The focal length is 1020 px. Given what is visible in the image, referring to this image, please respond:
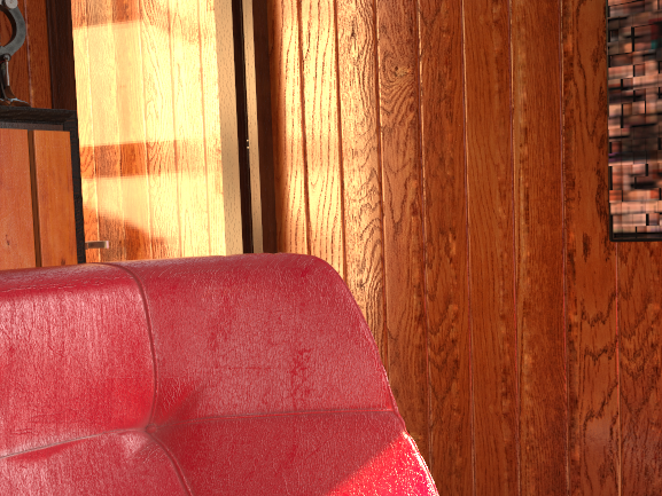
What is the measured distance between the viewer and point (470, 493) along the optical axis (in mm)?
2480

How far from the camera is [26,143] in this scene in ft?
5.72

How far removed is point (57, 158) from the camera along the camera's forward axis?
1.80 meters

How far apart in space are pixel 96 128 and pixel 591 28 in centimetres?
145

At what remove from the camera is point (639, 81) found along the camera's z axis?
2.14 m

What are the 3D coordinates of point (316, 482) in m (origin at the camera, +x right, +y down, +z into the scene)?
(-0.01, 0.22, 0.95)

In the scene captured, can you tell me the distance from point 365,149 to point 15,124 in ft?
3.50

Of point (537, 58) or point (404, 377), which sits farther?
point (404, 377)

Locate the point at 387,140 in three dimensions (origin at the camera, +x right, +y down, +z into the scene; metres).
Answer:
(0.14, -0.27, 2.57)

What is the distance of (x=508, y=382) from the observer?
2409 mm

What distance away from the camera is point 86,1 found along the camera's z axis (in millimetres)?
2990

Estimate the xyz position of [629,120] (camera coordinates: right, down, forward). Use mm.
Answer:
(610, -260, 2169)

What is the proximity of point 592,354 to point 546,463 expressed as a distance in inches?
11.1

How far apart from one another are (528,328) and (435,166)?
1.47 feet

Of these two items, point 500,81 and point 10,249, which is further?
point 500,81

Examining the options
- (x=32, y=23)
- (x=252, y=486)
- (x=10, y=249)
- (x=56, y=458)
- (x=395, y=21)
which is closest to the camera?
(x=56, y=458)

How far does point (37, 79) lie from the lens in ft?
7.06

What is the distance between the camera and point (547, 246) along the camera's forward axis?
2339 mm

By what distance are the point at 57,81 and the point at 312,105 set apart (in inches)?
29.4

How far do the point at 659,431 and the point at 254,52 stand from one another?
1.38 metres

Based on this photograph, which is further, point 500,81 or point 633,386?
point 500,81

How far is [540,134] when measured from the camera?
2.34 m

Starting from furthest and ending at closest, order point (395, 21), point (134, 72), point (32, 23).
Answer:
point (134, 72) → point (395, 21) → point (32, 23)
